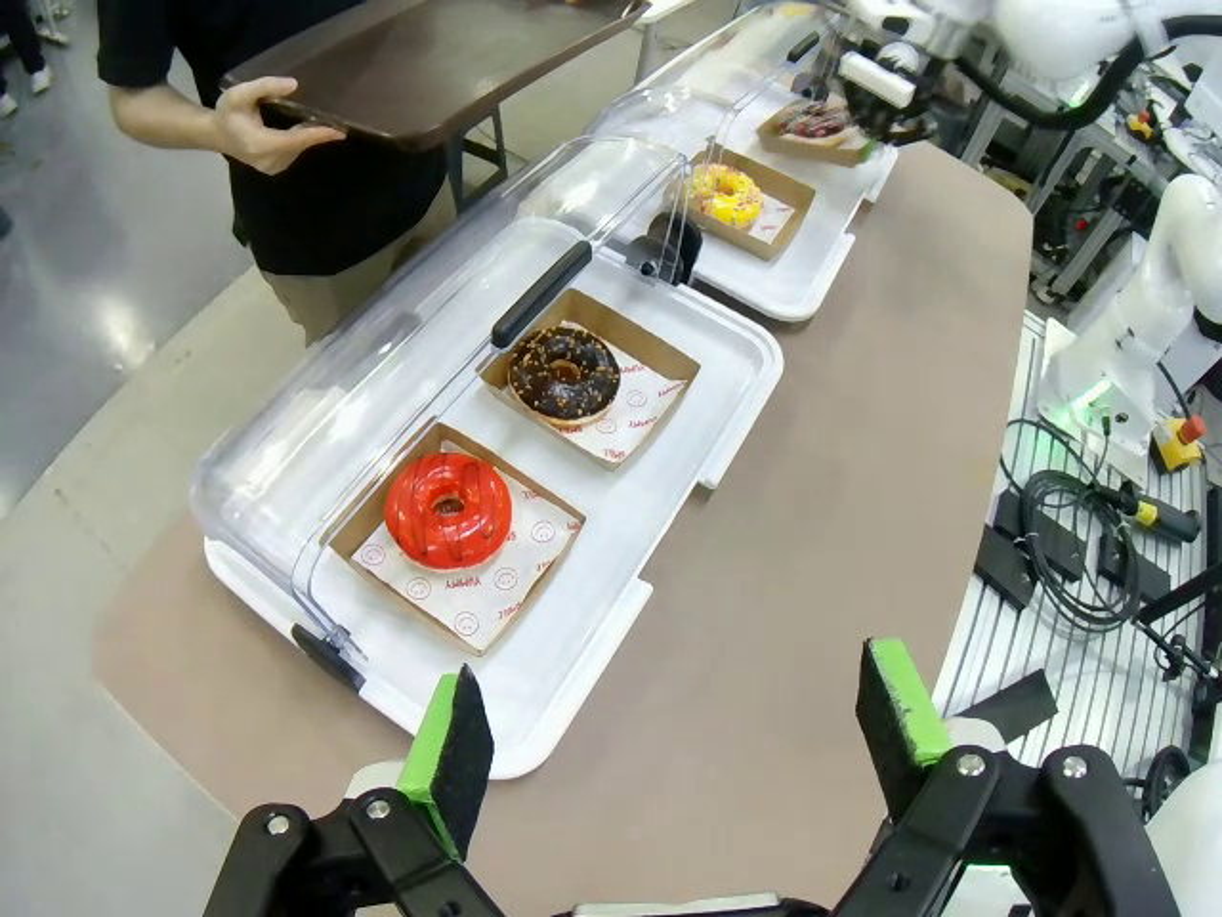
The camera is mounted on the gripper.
### If this photo were rotated 90 degrees clockwise, would the red glazed donut at (447,501) be above or below the yellow sprinkled donut at (722,191)?
above

### Compared with the yellow sprinkled donut at (722,191), does the red glazed donut at (447,501) need the focus ring turned more toward minimum focus?
yes

### If a cloth is pulled across the picture starting from the right edge, which gets covered first: the yellow sprinkled donut at (722,191) or the red glazed donut at (447,501)?
the yellow sprinkled donut

### Does `assert z(the red glazed donut at (447,501)) <= z(the yellow sprinkled donut at (722,191))` pass, with z the distance along the camera's optical axis?
yes

